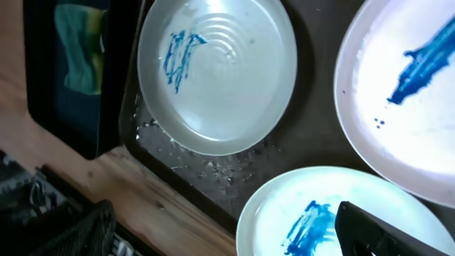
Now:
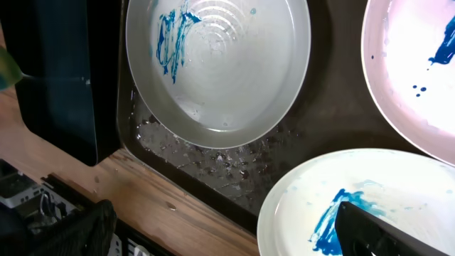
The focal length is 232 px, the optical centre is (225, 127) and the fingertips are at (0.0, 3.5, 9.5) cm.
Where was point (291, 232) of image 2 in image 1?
[265, 237]
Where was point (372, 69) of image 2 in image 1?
[343, 101]
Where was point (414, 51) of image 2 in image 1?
[376, 91]
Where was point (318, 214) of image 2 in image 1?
[291, 222]
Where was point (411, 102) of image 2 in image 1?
[373, 132]
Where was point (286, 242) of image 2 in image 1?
[260, 246]
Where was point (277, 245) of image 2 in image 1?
[253, 248]
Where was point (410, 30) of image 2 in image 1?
[374, 74]
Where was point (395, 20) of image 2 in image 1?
[364, 65]
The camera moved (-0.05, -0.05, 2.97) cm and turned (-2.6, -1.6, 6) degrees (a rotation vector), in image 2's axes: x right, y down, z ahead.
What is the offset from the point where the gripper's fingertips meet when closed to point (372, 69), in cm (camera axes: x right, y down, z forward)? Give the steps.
Same point in image 1: (343, 101)
Lens distortion: small
Without the rotation = (343, 101) rotated by (2.6, 1.6, -6) degrees = (348, 77)
Parallax in x = 348 − 372 = -24 px
Pixels from centre = 348 − 225 = 123 px
Depth = (focal length × move right − pixels from centre × move ahead) ÷ parallax = (232 × (-0.05) − 123 × 2.97) ÷ (-24) = (-11.6 − 365.31) ÷ (-24) = -376.91 ÷ (-24) = 15.7 cm
Right of the camera ≈ 10.1 cm
Down from the camera ≈ -4.0 cm
Offset = (right, down, depth) − fingertips = (10.1, -4.0, 15.7) − (0.0, 3.5, 9.5) = (10.1, -7.5, 6.2) cm
Would closing now pinch that exact spot? no
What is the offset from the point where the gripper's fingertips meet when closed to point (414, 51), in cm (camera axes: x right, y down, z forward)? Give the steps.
Same point in image 1: (376, 91)
Lens distortion: small
Without the rotation = (376, 91) rotated by (2.6, 1.6, -6) degrees = (382, 63)
Parallax in x = 382 − 414 = -32 px
Pixels from centre = 382 − 225 = 157 px
Depth = (focal length × move right − pixels from centre × move ahead) ÷ parallax = (232 × (-0.05) − 157 × 2.97) ÷ (-32) = (-11.6 − 466.29) ÷ (-32) = -477.89 ÷ (-32) = 14.9 cm
Right of the camera ≈ 12.4 cm
Down from the camera ≈ -4.9 cm
Offset = (right, down, depth) − fingertips = (12.4, -4.9, 14.9) − (0.0, 3.5, 9.5) = (12.4, -8.4, 5.4) cm
Would closing now pinch that exact spot? no
